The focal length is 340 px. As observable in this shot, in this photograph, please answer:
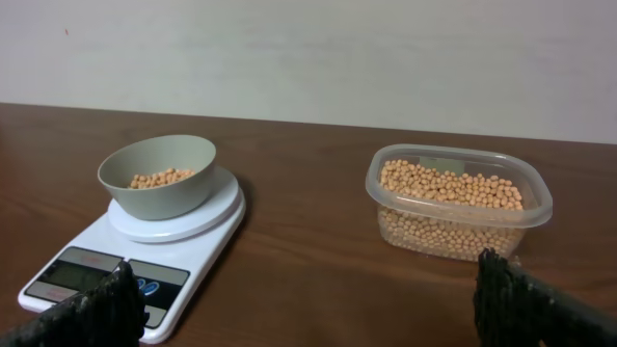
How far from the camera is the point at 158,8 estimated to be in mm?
607

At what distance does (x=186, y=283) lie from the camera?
290mm

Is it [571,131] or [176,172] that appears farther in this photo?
[571,131]

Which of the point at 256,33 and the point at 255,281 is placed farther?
the point at 256,33

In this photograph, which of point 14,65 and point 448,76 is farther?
point 14,65

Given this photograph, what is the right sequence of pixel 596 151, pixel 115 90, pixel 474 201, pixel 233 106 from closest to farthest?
pixel 474 201 < pixel 596 151 < pixel 233 106 < pixel 115 90

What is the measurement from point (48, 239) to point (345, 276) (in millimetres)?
340

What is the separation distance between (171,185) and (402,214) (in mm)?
216

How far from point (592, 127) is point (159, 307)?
650mm

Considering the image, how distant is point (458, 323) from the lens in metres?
0.28

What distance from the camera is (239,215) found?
14.59 inches

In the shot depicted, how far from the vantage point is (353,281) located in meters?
0.32

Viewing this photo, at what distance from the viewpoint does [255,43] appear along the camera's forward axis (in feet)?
1.95

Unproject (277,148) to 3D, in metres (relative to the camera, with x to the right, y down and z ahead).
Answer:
(-0.051, -0.042, 0.560)

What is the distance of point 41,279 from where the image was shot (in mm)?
302

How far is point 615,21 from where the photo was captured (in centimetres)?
46.4

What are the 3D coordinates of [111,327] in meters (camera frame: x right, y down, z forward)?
(-0.049, 0.039, 0.082)

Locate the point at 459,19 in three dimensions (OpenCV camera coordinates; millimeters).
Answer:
(225, -229, 504)

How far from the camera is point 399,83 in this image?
571 mm

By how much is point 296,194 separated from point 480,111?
0.35m

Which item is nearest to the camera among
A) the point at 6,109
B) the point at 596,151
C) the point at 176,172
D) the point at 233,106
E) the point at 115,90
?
the point at 176,172

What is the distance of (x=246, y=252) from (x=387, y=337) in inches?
6.29

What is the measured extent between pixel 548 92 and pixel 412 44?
0.725ft
